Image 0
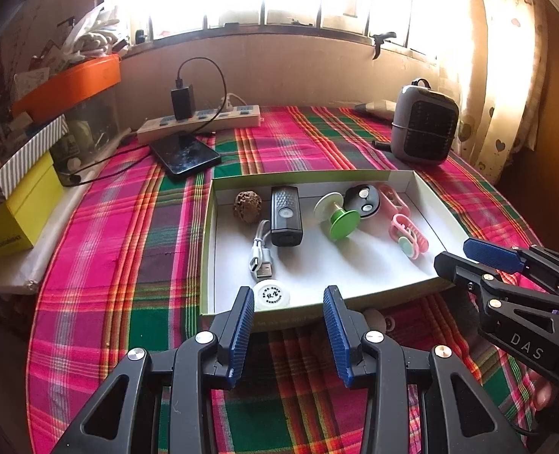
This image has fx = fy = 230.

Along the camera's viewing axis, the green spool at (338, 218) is 19.4cm out.
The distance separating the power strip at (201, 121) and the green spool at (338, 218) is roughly 34.0cm.
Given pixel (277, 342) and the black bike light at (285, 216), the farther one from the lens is the black bike light at (285, 216).
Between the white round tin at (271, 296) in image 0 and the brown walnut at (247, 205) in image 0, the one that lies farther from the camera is the brown walnut.
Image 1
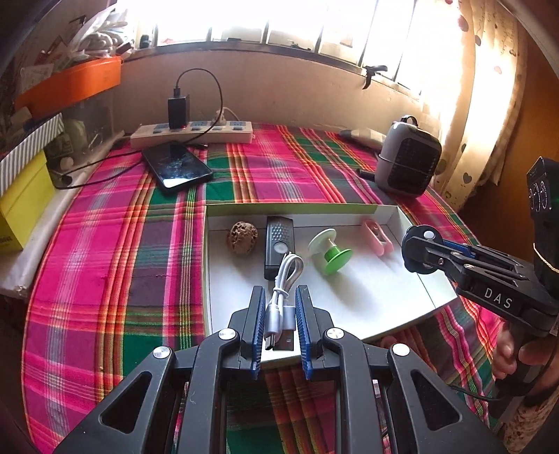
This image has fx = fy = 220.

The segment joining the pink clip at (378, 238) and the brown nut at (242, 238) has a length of 16.2cm.
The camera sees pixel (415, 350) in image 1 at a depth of 15.9cm.
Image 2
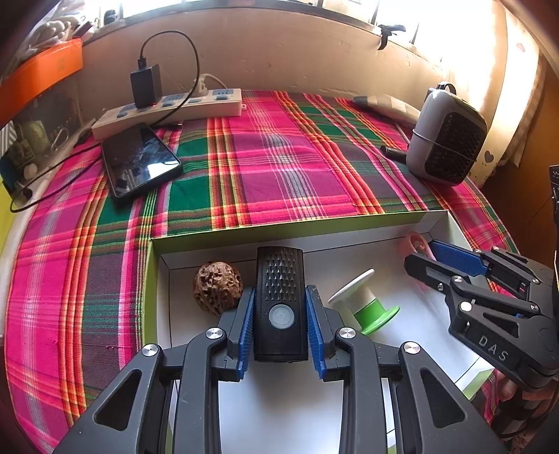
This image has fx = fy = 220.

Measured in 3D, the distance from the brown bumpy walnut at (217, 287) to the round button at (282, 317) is 3.6cm.
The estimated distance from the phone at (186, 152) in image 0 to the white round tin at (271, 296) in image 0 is 27.4cm.
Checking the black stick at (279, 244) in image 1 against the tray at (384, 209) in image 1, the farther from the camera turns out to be the tray.
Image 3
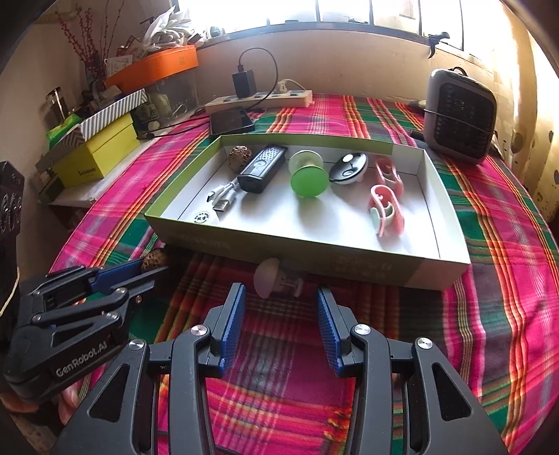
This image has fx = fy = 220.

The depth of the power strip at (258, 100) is 40.3cm.
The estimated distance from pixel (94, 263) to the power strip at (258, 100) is 43.2cm.
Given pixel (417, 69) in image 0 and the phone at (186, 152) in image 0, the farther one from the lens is pixel (417, 69) in image 0.
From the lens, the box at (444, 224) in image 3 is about 13.4cm away.
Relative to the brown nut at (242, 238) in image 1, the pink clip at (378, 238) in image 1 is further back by 5.4cm.
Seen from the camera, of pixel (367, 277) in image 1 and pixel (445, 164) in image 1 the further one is pixel (445, 164) in image 1.
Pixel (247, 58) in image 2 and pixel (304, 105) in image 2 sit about 16.7cm from each other.
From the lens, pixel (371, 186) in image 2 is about 21.3cm away.
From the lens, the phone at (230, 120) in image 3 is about 35.3cm away.
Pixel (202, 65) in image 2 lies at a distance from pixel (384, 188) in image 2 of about 41.2cm.
